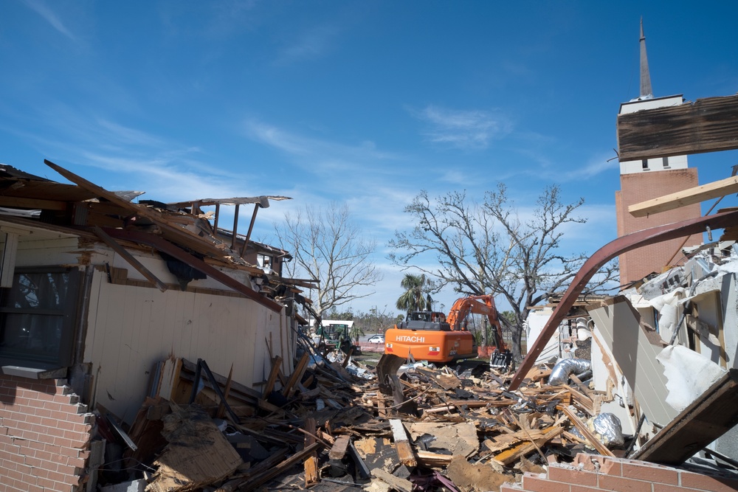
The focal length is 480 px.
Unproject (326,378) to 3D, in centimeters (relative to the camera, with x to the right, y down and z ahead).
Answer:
(-116, 364, 1304)

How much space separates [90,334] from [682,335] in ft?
22.4

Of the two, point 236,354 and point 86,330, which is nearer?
point 86,330

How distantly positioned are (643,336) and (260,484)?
5.17 m

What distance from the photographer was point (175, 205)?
26.4ft

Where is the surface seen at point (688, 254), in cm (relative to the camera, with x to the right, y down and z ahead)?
(313, 9, 466)

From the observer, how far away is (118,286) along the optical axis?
672 centimetres

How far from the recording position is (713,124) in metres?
2.18

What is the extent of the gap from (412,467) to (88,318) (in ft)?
15.8

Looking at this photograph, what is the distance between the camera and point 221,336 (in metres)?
8.87

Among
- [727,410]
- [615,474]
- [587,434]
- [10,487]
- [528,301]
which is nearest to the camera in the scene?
[727,410]

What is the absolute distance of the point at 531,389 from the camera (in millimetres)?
12812

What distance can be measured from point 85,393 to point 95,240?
1.98 m

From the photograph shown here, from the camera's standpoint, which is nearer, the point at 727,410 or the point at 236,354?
the point at 727,410

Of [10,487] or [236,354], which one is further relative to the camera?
[236,354]

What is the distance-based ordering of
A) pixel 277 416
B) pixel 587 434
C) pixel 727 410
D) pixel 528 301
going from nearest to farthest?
pixel 727 410 < pixel 587 434 < pixel 277 416 < pixel 528 301

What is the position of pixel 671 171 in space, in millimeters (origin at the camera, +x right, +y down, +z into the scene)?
(11748, -2898, 18500)

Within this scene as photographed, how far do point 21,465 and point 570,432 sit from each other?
8219mm

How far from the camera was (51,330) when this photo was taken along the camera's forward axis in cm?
622

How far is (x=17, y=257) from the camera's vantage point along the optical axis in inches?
263

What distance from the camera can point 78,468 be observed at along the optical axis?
5445mm

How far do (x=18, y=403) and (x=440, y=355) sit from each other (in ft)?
41.2

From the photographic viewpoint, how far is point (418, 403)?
1091 cm
